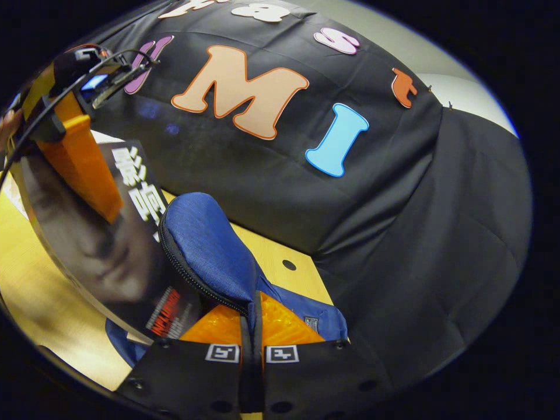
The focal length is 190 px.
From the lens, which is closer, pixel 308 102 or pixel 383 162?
pixel 308 102

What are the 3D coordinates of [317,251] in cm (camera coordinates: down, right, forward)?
(19.2, 15.8, 75.2)

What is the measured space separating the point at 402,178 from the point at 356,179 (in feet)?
0.798

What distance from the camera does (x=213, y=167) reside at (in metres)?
0.558

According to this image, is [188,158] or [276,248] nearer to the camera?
[188,158]

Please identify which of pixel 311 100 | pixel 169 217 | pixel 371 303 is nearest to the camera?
pixel 169 217

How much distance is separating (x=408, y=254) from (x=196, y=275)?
802 millimetres

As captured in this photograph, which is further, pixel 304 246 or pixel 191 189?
pixel 304 246

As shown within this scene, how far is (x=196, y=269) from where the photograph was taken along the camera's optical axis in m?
0.098

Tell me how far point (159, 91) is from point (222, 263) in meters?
0.678

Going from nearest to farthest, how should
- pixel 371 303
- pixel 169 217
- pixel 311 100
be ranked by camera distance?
pixel 169 217
pixel 311 100
pixel 371 303

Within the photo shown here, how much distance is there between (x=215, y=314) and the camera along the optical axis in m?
0.093

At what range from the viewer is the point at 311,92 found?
19.60 inches

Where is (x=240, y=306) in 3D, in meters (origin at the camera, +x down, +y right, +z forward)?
(0.068, -0.023, 0.099)

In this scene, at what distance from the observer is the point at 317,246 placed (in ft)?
2.432

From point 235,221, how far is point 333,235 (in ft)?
1.281

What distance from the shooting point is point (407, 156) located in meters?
0.633

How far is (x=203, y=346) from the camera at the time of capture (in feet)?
0.181

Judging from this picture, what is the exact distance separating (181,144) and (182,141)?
0.044 feet

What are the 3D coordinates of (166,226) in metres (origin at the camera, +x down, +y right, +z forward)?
(0.012, -0.075, 0.108)

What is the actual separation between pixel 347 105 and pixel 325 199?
1.322 feet

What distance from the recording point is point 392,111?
22.12 inches

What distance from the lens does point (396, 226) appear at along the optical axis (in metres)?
0.709
